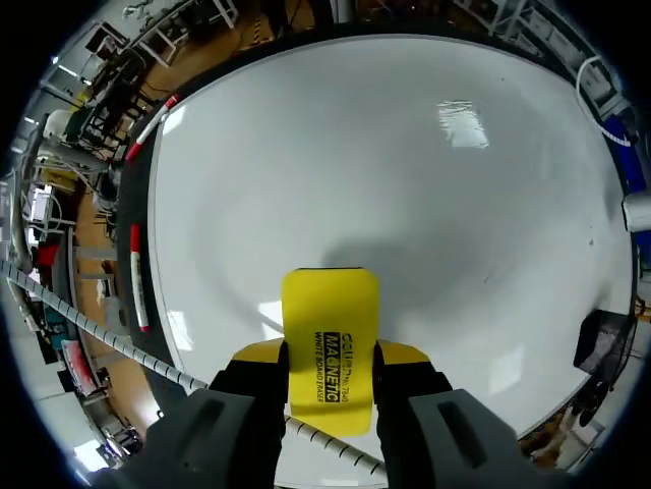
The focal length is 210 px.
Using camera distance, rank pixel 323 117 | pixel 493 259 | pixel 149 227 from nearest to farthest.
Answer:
pixel 493 259, pixel 323 117, pixel 149 227

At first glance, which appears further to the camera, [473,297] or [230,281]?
[230,281]

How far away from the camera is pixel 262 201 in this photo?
17.5 centimetres

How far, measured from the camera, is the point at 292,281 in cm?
9.6

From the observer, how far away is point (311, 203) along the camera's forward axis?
0.168 m

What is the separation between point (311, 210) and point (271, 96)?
143 mm

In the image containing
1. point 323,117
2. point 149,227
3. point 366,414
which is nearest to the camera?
point 366,414

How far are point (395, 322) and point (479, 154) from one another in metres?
0.169

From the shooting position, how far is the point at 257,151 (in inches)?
7.04

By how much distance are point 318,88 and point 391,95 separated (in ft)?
0.240

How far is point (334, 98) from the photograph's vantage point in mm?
171

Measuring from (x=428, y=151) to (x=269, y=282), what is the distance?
17.5 centimetres

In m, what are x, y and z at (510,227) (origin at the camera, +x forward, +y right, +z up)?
(0.142, 0.161, 0.019)

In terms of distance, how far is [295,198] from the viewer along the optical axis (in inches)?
6.71

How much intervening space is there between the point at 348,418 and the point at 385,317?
0.276ft

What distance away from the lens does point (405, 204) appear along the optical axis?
158 mm

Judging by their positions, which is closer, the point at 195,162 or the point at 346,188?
the point at 346,188

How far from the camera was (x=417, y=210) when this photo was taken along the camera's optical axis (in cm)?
15.6

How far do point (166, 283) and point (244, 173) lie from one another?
15.3cm

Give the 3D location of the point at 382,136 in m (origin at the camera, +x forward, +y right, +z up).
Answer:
(0.163, 0.045, 0.097)

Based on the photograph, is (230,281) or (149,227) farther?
(149,227)

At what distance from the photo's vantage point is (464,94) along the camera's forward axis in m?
0.152

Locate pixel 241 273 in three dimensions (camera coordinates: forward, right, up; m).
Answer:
(0.174, -0.077, -0.021)
